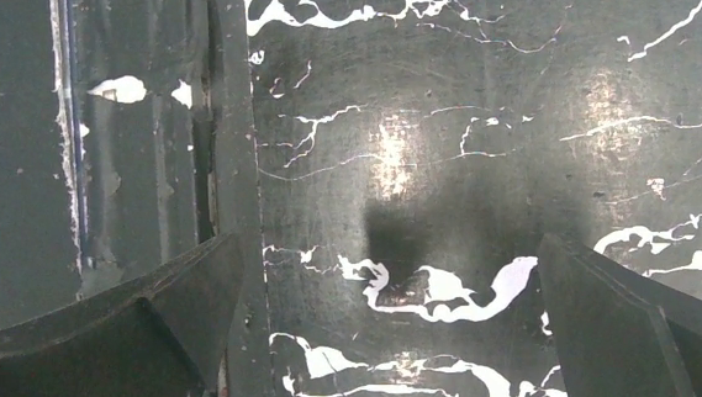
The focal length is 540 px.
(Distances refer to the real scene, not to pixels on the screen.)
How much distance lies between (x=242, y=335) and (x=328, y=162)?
0.290ft

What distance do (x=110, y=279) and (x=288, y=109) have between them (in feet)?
0.398

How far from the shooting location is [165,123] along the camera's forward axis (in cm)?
25.7

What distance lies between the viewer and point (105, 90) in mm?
264

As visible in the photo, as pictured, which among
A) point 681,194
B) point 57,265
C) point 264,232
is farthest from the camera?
point 57,265

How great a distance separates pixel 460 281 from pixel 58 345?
0.163 m

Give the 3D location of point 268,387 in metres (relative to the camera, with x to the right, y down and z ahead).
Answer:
(-0.036, 0.084, 0.244)

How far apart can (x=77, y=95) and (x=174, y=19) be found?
0.062 m

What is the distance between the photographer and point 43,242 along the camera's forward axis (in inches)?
10.81

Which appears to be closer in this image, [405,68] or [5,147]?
[405,68]

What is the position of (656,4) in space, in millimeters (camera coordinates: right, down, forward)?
(115, -73, 188)

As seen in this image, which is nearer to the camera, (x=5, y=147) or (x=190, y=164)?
(x=190, y=164)

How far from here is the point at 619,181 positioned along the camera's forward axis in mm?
195

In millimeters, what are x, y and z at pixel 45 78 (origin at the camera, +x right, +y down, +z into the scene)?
(-148, -59, 270)

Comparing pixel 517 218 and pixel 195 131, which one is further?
pixel 195 131

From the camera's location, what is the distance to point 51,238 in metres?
0.273

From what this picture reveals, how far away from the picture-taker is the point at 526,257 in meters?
0.207

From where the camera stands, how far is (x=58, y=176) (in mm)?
270

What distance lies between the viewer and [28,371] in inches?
2.65

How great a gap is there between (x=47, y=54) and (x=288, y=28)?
12.6cm

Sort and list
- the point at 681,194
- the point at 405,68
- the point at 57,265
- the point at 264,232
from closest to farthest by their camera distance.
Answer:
the point at 681,194, the point at 405,68, the point at 264,232, the point at 57,265

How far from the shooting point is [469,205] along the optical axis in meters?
0.213

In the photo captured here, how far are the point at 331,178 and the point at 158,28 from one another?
111 mm
